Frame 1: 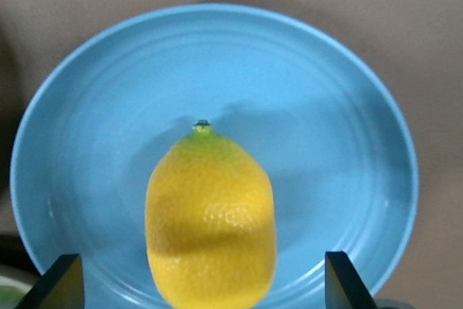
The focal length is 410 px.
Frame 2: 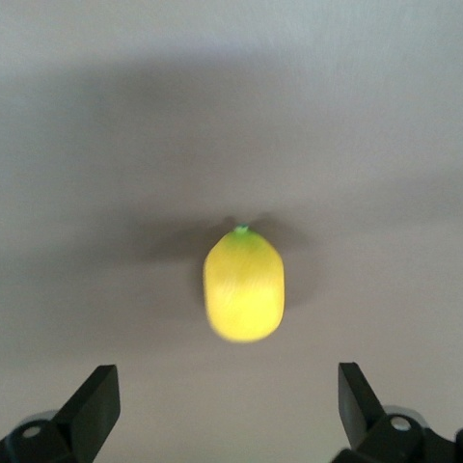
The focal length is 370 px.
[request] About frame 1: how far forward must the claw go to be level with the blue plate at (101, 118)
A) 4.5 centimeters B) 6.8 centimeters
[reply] A
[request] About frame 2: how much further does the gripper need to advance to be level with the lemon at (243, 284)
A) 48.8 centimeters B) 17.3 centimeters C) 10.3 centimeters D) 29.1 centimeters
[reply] C
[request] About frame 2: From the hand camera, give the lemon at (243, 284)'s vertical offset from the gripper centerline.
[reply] up: 1.2 centimeters
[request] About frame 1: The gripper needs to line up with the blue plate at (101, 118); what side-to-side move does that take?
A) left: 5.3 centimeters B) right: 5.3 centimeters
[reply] A
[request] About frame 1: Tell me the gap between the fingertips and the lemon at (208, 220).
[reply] 1.5 centimeters
